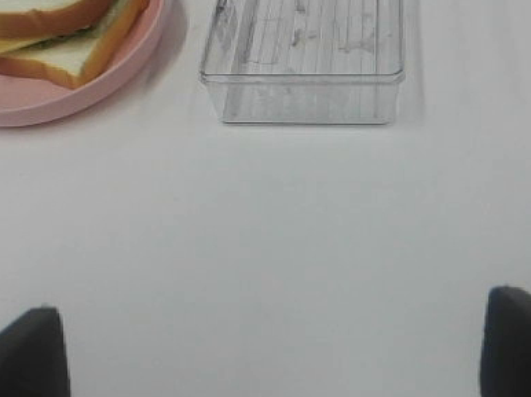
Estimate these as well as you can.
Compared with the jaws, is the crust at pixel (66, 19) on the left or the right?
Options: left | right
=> left
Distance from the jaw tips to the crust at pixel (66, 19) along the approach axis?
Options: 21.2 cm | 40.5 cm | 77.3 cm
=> 40.5 cm
